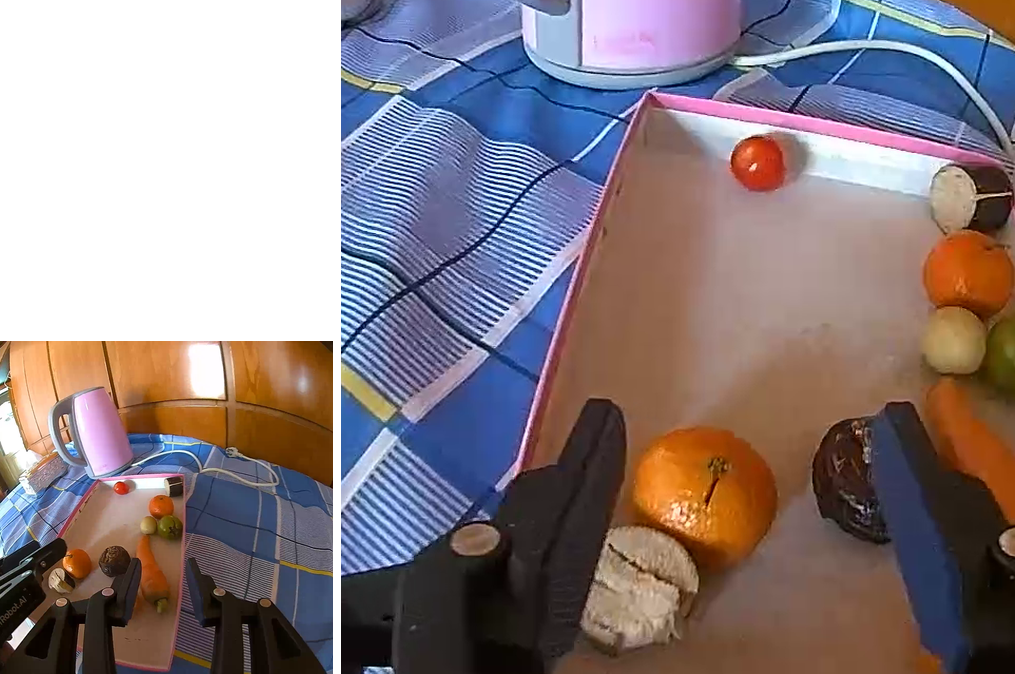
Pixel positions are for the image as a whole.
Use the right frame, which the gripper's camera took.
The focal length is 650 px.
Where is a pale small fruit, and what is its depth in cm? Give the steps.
Pixel: (955, 341)
Edge pixels: (953, 307), (953, 376)
Size in pixels = 376 − 307 = 69 px
True size ≈ 2.6 cm
Depth = focal length × true size / size in pixels = 650 × 2.6 / 69 = 24.5 cm
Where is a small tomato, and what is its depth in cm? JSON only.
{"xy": [758, 162], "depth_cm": 29.2}
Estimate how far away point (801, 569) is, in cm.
17.2
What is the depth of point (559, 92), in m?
0.357
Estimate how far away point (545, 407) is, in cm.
17.1
